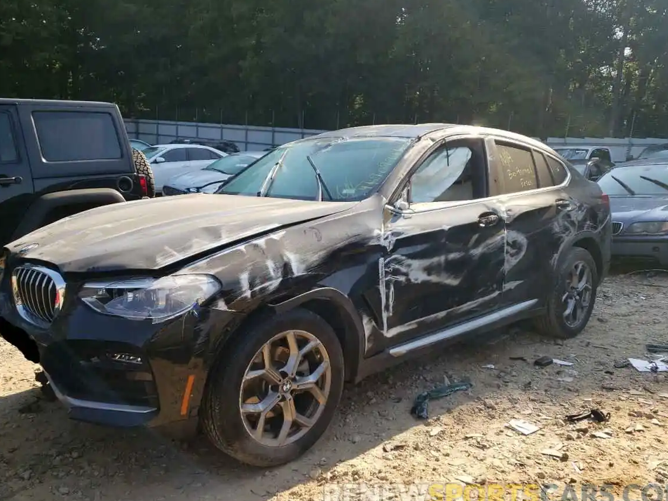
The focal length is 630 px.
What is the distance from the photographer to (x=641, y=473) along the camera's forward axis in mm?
3132

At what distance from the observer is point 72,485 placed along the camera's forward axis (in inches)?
118

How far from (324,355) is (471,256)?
1303 mm

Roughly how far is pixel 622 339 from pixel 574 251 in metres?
0.90

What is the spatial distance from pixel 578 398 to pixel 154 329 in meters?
2.75

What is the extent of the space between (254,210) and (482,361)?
218cm

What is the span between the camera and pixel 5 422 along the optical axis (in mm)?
3603

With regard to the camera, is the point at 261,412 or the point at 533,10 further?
the point at 533,10

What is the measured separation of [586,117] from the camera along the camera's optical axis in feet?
106

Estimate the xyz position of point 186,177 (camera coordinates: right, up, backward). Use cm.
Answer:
(-308, 154, -1312)

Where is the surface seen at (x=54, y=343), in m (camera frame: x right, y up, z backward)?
(-1.25, -0.41, -2.80)

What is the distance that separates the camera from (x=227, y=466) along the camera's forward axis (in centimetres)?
317

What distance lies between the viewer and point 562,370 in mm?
4488

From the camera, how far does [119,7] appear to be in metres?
38.0

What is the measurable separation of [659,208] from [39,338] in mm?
7496

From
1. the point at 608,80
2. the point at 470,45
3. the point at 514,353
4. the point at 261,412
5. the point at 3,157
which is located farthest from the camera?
the point at 608,80

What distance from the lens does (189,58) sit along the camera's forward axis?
1543 inches

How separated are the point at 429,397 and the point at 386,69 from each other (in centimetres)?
2936

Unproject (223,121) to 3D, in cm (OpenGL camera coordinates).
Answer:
(-682, 800, -3886)

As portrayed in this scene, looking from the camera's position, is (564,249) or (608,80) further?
(608,80)

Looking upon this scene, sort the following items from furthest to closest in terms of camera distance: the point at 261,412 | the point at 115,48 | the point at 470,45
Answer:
the point at 115,48 → the point at 470,45 → the point at 261,412

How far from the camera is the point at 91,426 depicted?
351 cm

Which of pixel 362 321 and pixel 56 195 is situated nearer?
pixel 362 321
